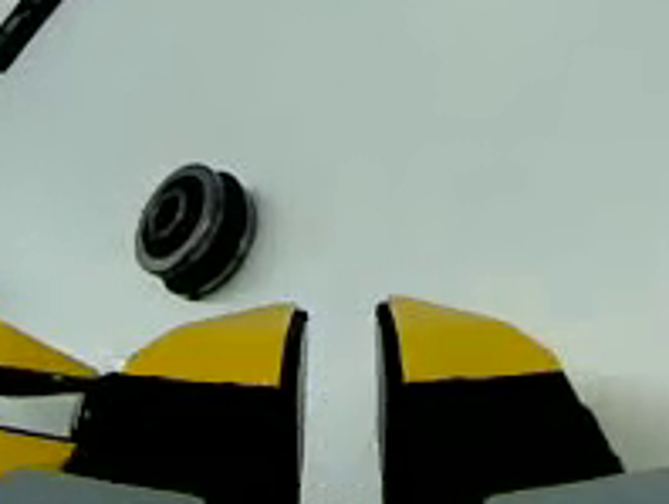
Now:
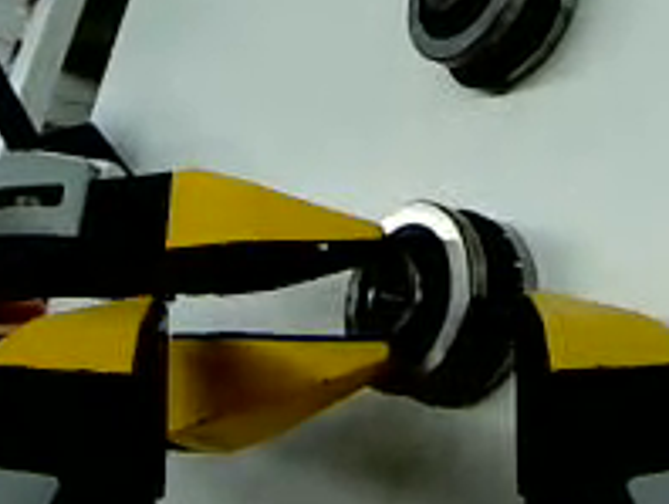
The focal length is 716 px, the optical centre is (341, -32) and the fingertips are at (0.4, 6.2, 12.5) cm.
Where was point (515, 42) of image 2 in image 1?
[199, 272]
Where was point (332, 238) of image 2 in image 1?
[64, 373]
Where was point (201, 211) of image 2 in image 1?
out of view
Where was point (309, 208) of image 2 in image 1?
[51, 351]
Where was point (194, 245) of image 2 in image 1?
out of view
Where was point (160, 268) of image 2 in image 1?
out of view
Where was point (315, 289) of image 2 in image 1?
[52, 402]
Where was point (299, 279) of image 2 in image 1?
[40, 393]
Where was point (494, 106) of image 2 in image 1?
[186, 305]
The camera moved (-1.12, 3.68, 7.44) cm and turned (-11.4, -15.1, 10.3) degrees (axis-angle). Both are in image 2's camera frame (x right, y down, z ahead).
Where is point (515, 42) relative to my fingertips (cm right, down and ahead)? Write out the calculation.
Match in image 1: (199, 272)
Lens distortion: too large to triangulate
Depth by eye ≈ 15.1 cm
Right of the camera = (x - centre x) · depth / focal length = (515 - 341) · 15.1 / 716 = 3.7 cm
Down from the camera = (y - centre y) · depth / focal length = (42 - (-32)) · 15.1 / 716 = 1.6 cm
From the fingertips = (right, down, depth) - fingertips = (3.7, 1.6, 15.1) - (0.4, 6.2, 12.5) = (3.3, -4.6, 2.6) cm
Between the fingers? no
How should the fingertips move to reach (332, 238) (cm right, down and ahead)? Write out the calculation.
Match in image 1: (64, 373)
Lens distortion: too large to triangulate
Depth by eye ≈ 13.8 cm
Right of the camera ≈ -0.2 cm
Down from the camera ≈ 5.5 cm
From the fingertips = (right, down, depth) - fingertips = (-0.2, 5.5, 13.8) - (0.4, 6.2, 12.5) = (-0.6, -0.7, 1.3) cm
Between the fingers? maybe
